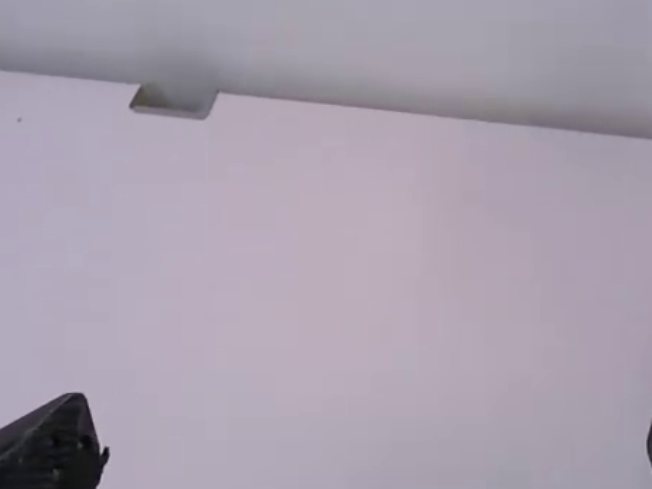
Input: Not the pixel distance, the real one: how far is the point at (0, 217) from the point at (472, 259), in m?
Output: Around 0.315 m, point to point.
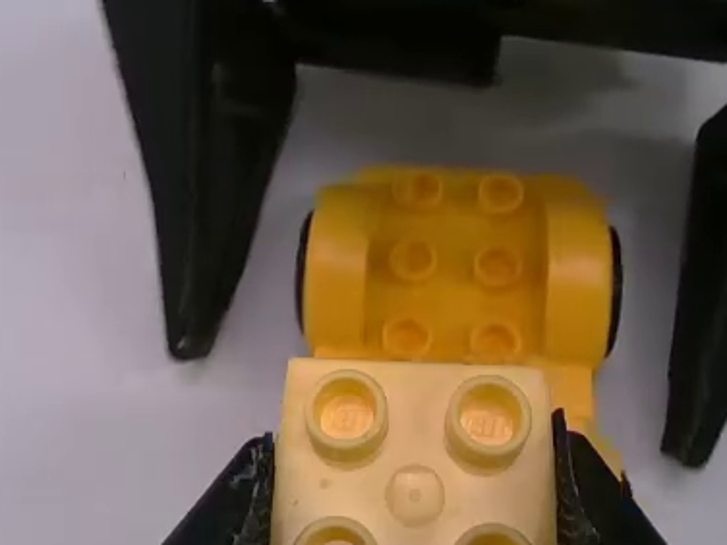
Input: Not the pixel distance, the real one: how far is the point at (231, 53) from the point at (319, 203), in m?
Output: Around 0.035 m, point to point.
